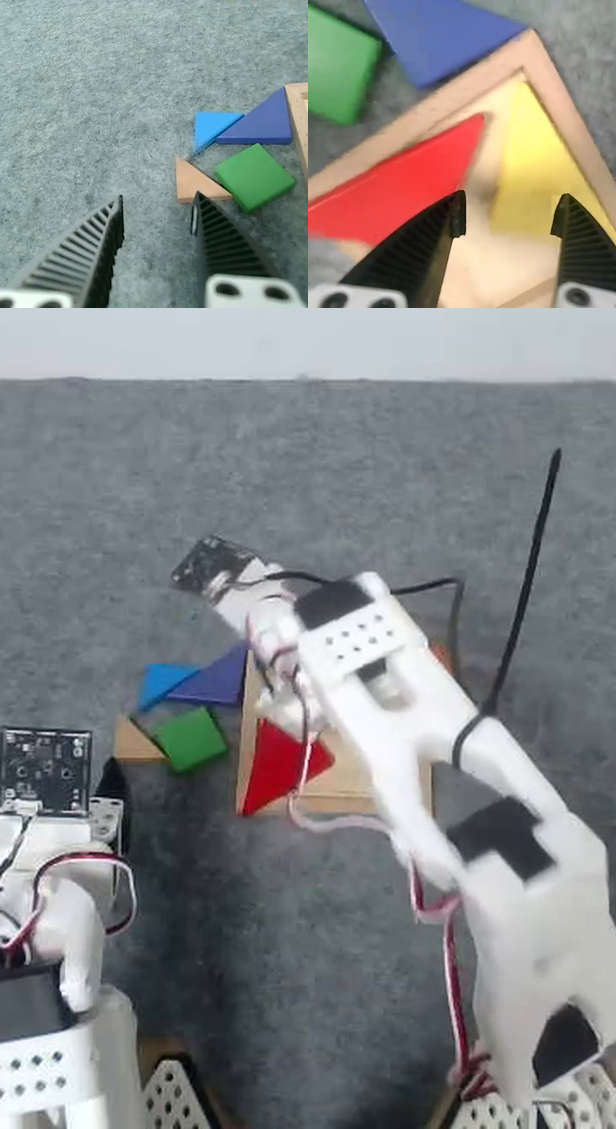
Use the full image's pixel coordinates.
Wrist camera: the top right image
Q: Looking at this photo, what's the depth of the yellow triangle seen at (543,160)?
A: 132 millimeters
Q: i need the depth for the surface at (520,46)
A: 117 millimeters
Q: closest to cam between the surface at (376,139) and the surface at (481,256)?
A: the surface at (376,139)
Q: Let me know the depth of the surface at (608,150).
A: 145 millimeters
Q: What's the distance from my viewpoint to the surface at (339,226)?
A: 140 millimeters
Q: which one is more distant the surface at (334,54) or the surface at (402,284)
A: the surface at (334,54)
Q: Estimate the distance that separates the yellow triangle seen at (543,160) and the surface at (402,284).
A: 81 millimeters
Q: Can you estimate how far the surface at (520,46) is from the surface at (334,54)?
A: 75 millimeters
